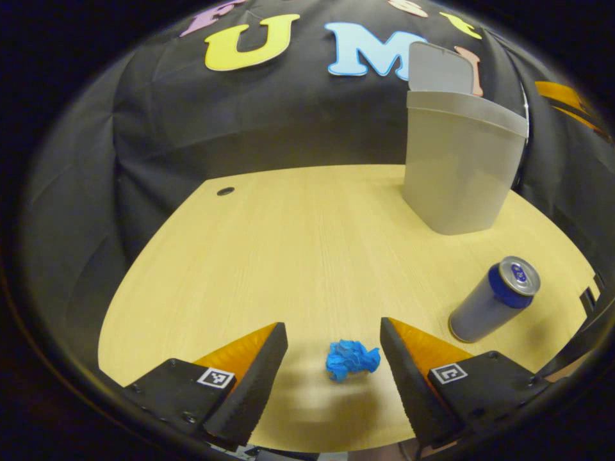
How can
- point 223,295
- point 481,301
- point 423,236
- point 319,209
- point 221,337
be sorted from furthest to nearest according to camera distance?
point 319,209, point 423,236, point 223,295, point 221,337, point 481,301

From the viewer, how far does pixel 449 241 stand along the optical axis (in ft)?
1.061

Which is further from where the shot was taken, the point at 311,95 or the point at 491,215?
the point at 311,95

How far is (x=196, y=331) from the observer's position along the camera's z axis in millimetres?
222

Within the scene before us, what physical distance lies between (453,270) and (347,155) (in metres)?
0.598

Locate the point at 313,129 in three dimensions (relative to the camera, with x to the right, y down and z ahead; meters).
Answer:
(0.013, -0.405, 0.645)

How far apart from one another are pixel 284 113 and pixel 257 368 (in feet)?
2.482

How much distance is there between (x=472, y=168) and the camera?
231 mm

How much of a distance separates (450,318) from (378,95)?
0.718 m

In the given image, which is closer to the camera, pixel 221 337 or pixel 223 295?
pixel 221 337

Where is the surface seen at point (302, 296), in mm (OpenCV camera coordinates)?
(-9, 103, 268)

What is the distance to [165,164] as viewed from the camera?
672 mm

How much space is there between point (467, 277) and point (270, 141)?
0.739m

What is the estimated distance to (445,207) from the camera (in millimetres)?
306

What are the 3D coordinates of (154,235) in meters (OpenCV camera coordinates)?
(-0.409, 0.013, 0.435)

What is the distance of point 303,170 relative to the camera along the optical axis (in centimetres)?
71.9

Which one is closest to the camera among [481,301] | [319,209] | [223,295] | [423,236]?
[481,301]

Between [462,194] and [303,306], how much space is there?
32.1cm

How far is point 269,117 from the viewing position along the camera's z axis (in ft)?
2.011

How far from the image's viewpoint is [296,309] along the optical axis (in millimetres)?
250

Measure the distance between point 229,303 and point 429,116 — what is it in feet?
1.557

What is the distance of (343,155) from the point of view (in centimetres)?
70.9

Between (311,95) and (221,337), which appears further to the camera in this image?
(311,95)
